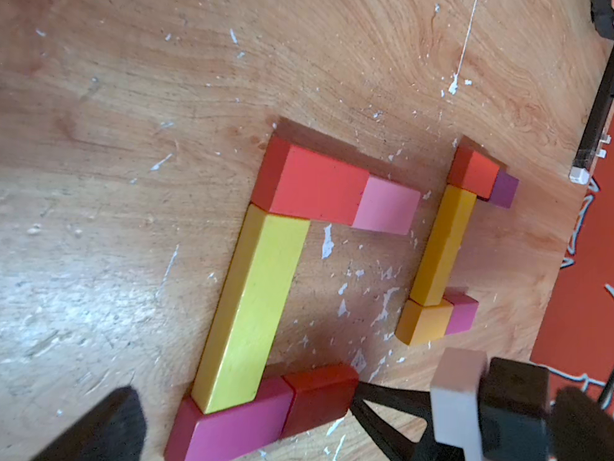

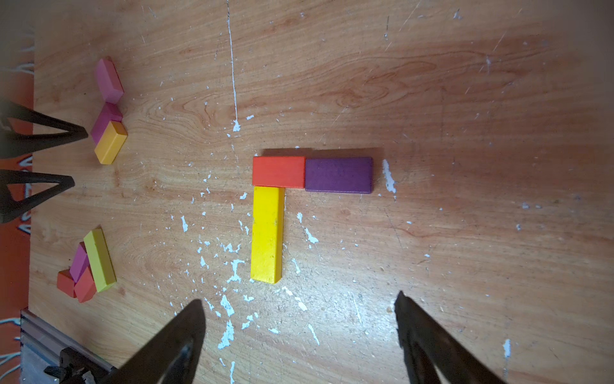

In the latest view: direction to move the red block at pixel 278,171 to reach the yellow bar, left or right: left
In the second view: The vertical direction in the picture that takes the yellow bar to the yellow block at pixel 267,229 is down.
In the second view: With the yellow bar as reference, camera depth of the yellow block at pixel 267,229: closer.
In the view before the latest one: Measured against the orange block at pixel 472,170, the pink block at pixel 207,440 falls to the left in the image.
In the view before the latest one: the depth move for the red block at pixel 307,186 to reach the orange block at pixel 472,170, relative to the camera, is farther
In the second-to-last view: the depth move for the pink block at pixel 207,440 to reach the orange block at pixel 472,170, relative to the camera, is farther
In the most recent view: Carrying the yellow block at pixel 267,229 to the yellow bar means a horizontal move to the left in the frame.
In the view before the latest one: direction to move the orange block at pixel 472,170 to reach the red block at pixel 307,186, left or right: left
